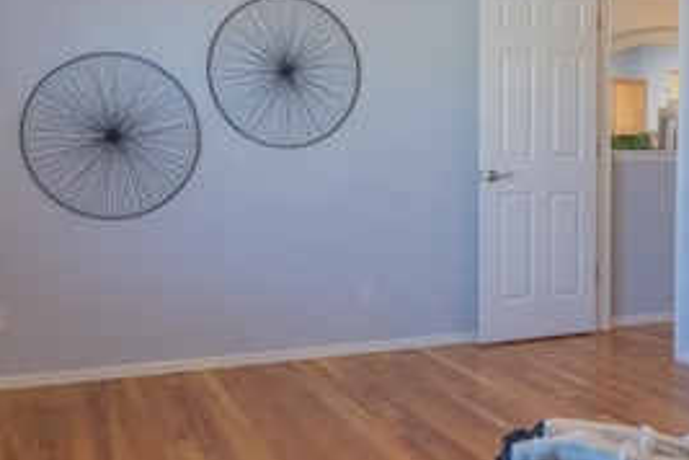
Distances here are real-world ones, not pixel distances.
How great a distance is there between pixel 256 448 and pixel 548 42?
9.20ft

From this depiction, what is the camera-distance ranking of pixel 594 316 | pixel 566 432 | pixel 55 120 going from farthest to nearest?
pixel 594 316 → pixel 55 120 → pixel 566 432

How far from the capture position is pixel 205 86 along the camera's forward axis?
4270mm

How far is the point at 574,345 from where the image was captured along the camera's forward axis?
4552mm

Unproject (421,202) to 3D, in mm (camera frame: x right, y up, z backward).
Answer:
(457, 158, -4642)

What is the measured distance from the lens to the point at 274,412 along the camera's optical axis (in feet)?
11.7

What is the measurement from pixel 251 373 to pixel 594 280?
6.81ft

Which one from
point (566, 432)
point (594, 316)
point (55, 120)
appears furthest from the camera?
point (594, 316)

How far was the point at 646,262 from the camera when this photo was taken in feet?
16.6

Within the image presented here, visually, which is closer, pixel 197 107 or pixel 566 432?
pixel 566 432

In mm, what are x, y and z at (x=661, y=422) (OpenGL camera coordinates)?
(1279, -775, -3164)

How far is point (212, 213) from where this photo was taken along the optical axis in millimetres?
4324

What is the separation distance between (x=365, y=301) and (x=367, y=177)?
68cm

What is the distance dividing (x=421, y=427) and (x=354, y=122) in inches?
72.8

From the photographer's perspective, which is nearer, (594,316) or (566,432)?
(566,432)

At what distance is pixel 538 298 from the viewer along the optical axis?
4667 mm

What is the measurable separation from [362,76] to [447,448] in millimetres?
2215

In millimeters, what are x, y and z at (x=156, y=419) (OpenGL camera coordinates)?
(-726, -757, -3547)

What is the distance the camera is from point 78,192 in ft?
13.6

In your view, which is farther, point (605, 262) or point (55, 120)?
point (605, 262)

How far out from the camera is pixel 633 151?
509 cm

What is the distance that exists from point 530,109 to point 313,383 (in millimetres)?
1937

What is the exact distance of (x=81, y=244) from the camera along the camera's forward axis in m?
4.19
